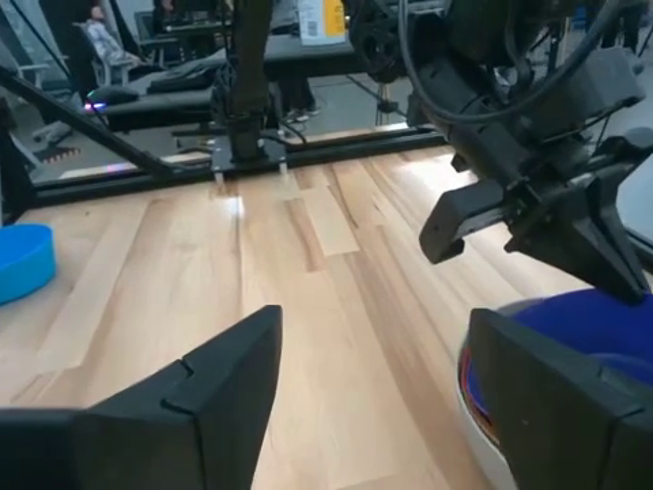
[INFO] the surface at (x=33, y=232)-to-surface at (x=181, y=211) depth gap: 12 centimeters
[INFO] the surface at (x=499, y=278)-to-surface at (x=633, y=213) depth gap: 182 centimeters
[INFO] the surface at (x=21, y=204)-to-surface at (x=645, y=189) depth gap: 176 centimeters
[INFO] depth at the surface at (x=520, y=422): 8 centimeters
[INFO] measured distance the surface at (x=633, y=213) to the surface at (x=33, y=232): 263 centimeters
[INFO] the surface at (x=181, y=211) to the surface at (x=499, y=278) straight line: 45 centimeters
